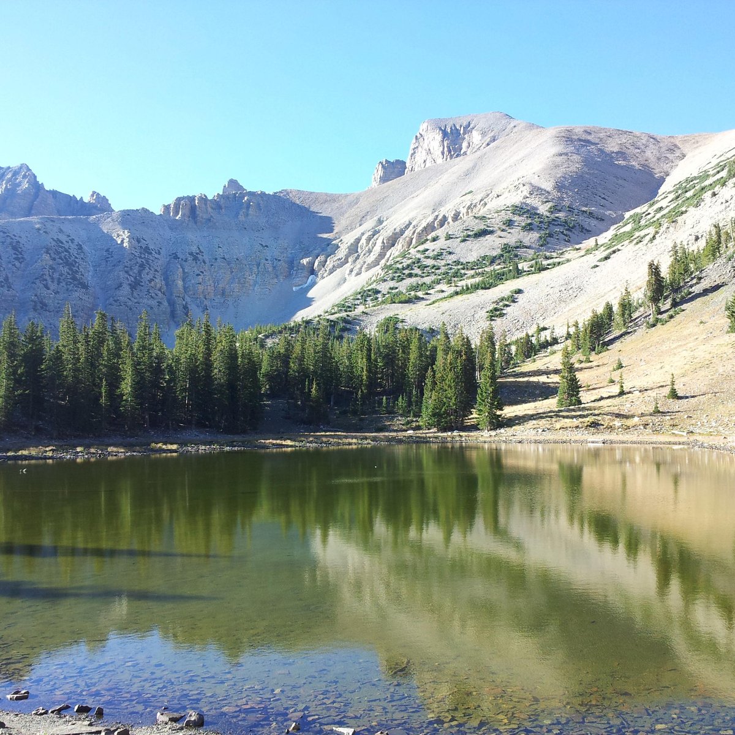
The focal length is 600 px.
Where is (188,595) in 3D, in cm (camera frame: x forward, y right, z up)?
(1731, -519, -663)

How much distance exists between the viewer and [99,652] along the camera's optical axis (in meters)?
13.4

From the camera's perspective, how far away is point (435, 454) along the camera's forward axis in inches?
2318

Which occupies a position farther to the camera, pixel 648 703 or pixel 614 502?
pixel 614 502

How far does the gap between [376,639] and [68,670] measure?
21.8ft

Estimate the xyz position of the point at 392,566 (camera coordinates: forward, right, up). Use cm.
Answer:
(2022, 86, -675)

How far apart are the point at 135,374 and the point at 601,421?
56.2 metres

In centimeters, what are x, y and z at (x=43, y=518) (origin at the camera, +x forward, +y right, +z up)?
(2914, -1584, -739)

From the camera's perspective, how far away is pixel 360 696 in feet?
36.8

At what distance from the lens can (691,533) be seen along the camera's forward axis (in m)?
23.5

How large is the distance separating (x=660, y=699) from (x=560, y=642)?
9.34 ft

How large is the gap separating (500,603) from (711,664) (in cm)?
523

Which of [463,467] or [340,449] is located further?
[340,449]

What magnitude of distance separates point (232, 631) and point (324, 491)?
22.2 m

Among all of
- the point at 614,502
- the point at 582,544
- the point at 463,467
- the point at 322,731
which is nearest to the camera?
the point at 322,731

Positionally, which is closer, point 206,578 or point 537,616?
point 537,616

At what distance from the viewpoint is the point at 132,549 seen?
23031 millimetres

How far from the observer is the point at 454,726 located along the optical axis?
10.1m

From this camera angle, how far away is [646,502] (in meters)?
30.4

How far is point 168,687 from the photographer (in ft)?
38.5

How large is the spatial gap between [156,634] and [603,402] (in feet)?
222

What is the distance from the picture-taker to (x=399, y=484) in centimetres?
3916

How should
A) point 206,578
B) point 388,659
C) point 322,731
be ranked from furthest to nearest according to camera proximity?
1. point 206,578
2. point 388,659
3. point 322,731
